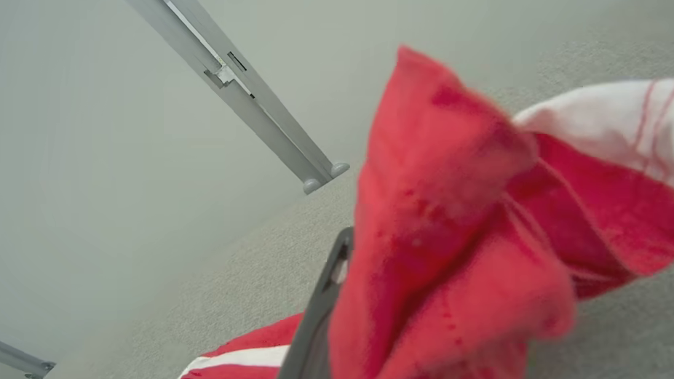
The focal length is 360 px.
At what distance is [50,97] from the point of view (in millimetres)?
617

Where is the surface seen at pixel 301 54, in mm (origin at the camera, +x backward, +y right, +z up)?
(-588, -55, 215)

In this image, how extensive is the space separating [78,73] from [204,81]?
0.200 meters

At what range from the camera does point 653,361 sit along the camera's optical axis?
124 mm

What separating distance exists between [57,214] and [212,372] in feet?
2.526

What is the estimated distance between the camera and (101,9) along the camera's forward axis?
1.797 feet

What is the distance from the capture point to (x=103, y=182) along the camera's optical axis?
71.1 cm

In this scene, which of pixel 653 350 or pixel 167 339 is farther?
pixel 167 339

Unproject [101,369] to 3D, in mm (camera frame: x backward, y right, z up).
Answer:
(-400, -268, -205)

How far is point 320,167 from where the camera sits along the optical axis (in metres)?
0.709

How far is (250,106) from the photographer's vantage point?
0.640 m

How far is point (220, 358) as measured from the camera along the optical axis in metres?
0.185

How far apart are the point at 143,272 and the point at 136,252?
0.067 m

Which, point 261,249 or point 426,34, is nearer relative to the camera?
point 261,249

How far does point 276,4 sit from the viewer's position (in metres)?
0.547

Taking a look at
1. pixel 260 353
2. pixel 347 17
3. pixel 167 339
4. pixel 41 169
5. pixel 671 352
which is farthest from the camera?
pixel 41 169

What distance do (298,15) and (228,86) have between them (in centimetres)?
16.7
